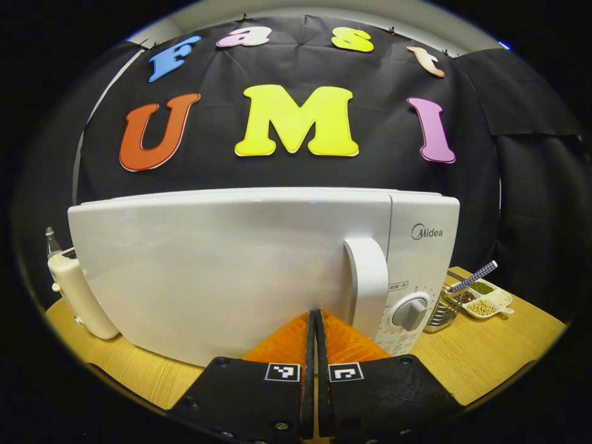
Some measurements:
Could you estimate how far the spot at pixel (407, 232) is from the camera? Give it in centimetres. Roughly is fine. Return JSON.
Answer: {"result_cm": 11}
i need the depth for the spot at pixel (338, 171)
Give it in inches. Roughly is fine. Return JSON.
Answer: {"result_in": 19}
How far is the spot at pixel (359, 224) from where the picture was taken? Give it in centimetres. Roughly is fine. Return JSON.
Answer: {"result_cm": 11}
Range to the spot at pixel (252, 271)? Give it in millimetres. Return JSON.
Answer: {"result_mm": 118}
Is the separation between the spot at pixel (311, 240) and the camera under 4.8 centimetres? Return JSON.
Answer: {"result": false}
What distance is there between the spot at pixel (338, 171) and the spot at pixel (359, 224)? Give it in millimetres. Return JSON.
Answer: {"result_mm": 416}
